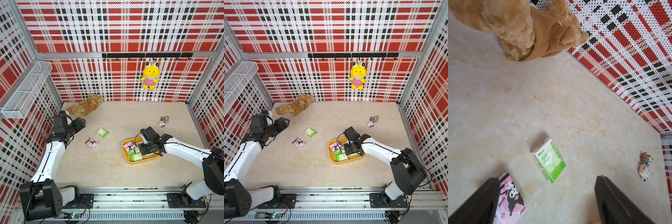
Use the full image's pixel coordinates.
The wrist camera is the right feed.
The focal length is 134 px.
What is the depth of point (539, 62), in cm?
39.0
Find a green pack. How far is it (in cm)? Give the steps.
Position in the image: (548, 158)
Edges: (539, 144), (558, 175)
Size in pixels = sqrt((558 - 539)**2 + (175 - 144)**2) = 36 px
True size ~ 7.6 cm
Depth = focal length * true size / size in pixels = 134 * 7.6 / 36 = 28.3 cm
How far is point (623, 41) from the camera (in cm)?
44.7
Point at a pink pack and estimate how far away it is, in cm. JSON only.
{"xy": [511, 199], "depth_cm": 23.1}
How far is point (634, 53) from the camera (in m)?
0.47
